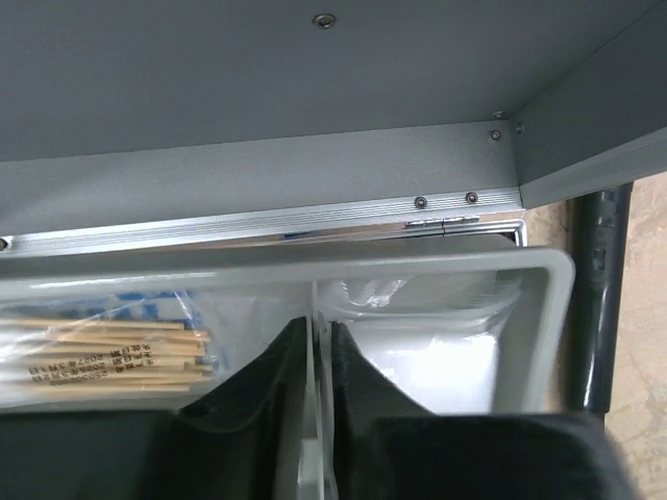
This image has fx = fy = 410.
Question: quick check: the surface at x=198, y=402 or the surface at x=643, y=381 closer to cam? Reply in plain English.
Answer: The surface at x=198, y=402 is nearer the lens.

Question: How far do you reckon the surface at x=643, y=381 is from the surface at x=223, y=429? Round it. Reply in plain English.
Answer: That's roughly 36 cm.

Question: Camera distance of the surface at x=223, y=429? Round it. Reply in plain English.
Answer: The surface at x=223, y=429 sits about 5 cm away.

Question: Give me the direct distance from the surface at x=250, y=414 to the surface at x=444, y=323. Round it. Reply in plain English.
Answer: Somewhere around 10 cm.

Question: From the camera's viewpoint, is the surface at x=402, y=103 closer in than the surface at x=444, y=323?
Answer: yes

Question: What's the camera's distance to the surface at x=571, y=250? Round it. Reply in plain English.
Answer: I'd say 28 cm.

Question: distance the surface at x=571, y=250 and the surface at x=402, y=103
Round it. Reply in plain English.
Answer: I get 21 cm.

